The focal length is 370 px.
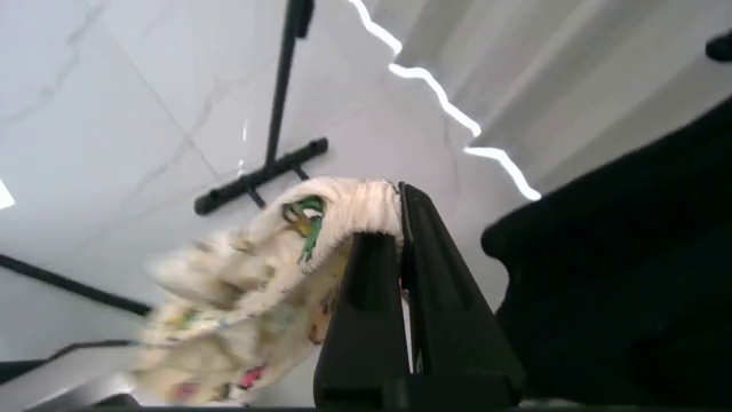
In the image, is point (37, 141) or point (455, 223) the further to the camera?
point (455, 223)

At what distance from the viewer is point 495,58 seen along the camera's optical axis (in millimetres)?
1163

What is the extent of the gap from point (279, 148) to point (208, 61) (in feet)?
1.182

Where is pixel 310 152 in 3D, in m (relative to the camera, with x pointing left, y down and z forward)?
(0.149, -0.146, 1.050)

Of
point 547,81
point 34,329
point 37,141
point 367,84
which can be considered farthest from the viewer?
point 367,84

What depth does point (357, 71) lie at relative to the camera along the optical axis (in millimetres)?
1297

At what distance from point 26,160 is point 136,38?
0.467 metres

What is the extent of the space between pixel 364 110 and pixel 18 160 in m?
0.899

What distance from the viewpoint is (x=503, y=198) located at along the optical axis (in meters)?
1.234

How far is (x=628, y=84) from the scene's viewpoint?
93.8cm

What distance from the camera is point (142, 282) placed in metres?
0.792

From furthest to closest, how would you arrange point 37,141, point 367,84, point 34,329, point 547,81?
point 367,84
point 547,81
point 37,141
point 34,329

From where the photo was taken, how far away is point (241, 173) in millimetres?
985

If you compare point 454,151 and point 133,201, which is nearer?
point 133,201

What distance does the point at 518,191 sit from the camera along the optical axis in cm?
126.7

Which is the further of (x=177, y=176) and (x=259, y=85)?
(x=259, y=85)

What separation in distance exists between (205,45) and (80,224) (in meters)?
0.647

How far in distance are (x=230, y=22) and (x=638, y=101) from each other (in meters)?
1.219

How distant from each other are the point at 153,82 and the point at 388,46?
815 millimetres

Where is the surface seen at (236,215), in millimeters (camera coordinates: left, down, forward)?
(316, 28, 923)

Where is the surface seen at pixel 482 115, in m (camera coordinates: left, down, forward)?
(-0.412, -0.311, 1.290)

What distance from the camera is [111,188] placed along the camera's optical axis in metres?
0.862

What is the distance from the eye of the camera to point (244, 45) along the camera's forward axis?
1.191 metres
